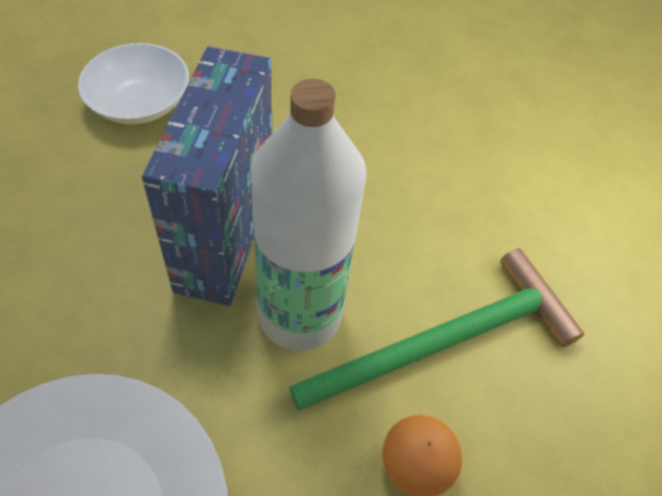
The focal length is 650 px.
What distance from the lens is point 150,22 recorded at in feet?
3.054

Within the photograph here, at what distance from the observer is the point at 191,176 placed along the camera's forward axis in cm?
53.0

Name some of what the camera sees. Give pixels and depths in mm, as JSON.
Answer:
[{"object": "hammer", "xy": [449, 334], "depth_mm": 661}, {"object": "box", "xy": [210, 174], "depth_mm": 532}, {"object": "bottle", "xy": [305, 219], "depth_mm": 475}, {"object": "bowl", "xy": [133, 83], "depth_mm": 854}]

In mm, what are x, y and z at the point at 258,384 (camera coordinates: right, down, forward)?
(-72, 134, 643)

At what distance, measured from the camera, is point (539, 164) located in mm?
825

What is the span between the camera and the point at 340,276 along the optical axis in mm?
572

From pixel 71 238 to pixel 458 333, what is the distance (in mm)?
433

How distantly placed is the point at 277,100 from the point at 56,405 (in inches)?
18.40

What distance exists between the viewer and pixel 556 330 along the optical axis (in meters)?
0.678

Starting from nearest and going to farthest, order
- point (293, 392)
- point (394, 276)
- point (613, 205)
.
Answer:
1. point (293, 392)
2. point (394, 276)
3. point (613, 205)

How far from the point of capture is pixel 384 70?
904 mm

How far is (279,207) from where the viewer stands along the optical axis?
473 millimetres

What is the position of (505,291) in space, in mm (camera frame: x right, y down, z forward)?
(188, 47, 721)

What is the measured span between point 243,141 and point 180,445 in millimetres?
281

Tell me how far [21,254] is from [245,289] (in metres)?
0.253

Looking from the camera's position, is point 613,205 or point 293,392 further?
point 613,205

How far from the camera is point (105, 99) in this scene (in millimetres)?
829

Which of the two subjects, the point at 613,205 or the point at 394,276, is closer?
the point at 394,276
